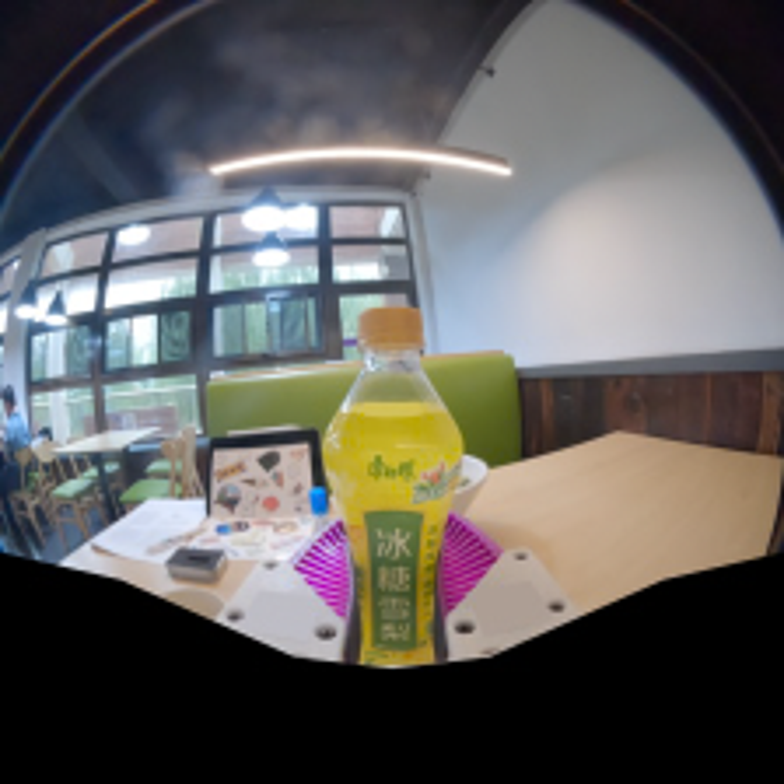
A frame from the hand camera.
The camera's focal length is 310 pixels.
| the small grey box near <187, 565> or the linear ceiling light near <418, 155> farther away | the linear ceiling light |
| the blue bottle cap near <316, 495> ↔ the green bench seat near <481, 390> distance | 98.8 cm |
